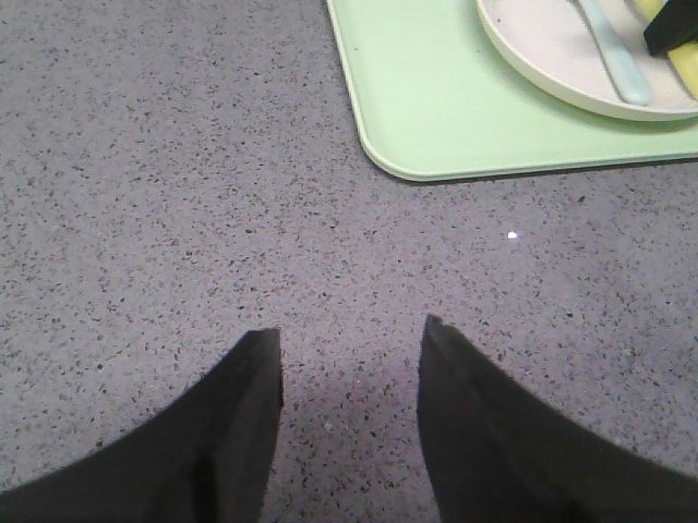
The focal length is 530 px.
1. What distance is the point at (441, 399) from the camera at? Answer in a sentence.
It's roughly 10.0 cm from the lens.
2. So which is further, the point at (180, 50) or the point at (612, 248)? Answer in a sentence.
The point at (180, 50) is further away.
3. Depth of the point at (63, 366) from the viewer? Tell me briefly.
Estimated at 23.4 cm.
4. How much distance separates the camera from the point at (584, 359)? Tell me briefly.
Roughly 26.0 cm.
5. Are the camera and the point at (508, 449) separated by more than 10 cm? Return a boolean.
false
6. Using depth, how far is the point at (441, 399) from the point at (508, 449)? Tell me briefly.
About 2.9 cm, straight-line.
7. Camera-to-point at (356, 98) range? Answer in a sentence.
It's about 31.6 cm away.
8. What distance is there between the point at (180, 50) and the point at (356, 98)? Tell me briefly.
Around 11.9 cm, point to point.
